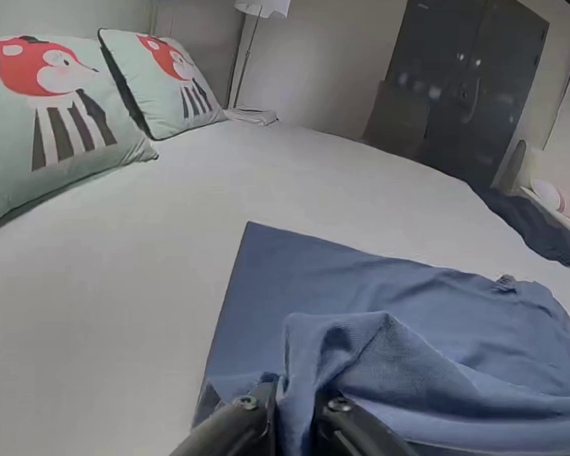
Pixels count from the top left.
Is pixel (548, 247) located more distant from the camera compared to pixel (173, 407)? Reply YES or NO.
YES.
Is pixel (436, 78) located more distant from the camera compared to pixel (411, 141)? Reply YES or NO.
YES.
Is pixel (380, 74) located more distant from the camera compared to pixel (134, 135)? Reply YES or NO.
YES.
Please tell me the depth of pixel (382, 18) as seen from the camera. Answer in m. No need to be exact. Number only.
2.1
What's the straight distance from pixel (134, 135) over to pixel (380, 74) (m)? No need to be exact. Number only.
2.5
How far do you reckon pixel (436, 78) is from pixel (548, 247) (m)? No need to be exact. Number only.
2.2
Roughly how far is pixel (173, 407) from pixel (382, 18) in the actual scene (m)? No need to be exact. Number only.
2.9
